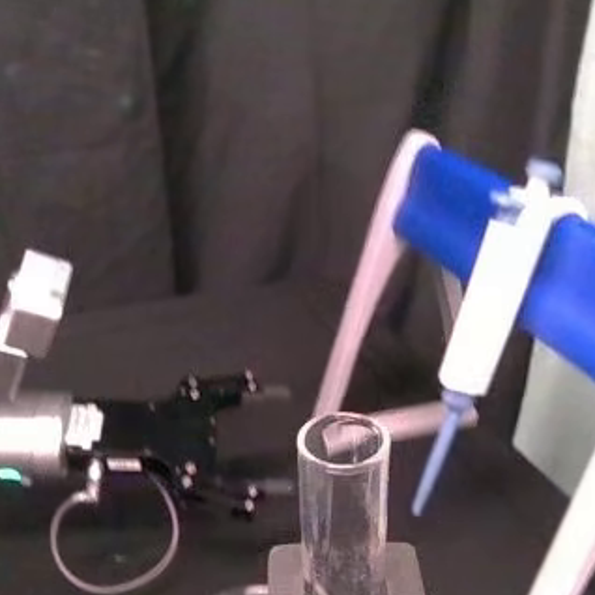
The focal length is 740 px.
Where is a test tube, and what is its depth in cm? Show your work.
Position in the image: (345, 448)
Endpoints: (304, 565), (384, 565)
Span in the image = 384 − 304 = 80 px
Real span ≈ 1.5 cm
Depth = focal length × real span / span in the image = 740 × 1.5 / 80 = 13.9 cm
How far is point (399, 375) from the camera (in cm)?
76.8
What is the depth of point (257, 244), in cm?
93.0
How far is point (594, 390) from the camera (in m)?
0.974
